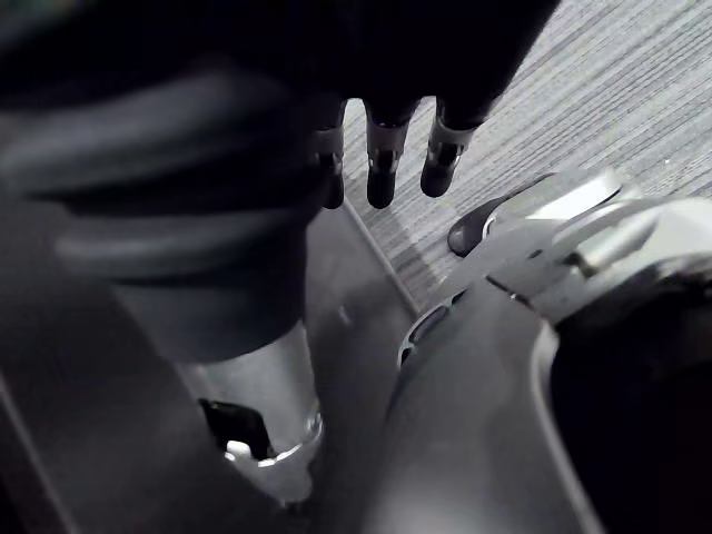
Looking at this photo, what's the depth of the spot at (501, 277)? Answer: ~9.5 centimetres
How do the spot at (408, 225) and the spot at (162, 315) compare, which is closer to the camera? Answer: The spot at (162, 315)
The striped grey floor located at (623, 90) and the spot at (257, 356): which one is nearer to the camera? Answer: The spot at (257, 356)
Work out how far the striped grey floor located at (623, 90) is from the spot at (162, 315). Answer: ~65.5 centimetres
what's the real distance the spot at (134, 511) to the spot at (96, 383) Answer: ~3.3 centimetres
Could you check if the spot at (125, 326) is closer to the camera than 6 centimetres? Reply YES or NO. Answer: NO
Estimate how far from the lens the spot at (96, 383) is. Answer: ~8.7 centimetres
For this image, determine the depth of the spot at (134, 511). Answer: ~7.8 centimetres
